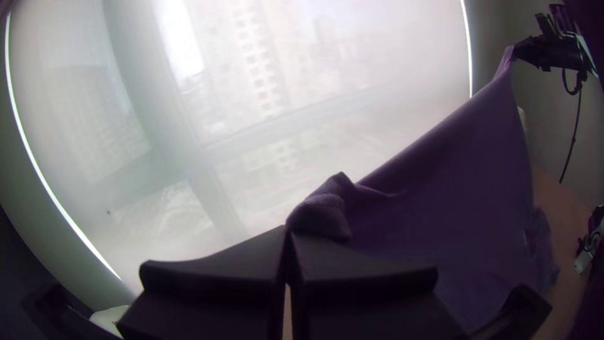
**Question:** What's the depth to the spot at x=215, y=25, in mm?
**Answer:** 411 mm

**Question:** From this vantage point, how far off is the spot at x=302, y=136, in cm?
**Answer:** 63.2 cm

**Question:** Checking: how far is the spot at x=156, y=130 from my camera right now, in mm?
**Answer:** 480 mm

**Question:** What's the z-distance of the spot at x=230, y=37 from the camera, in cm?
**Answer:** 43.8 cm

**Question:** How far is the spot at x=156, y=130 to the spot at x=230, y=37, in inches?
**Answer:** 11.7 in

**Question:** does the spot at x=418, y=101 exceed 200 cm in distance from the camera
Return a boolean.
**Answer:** False

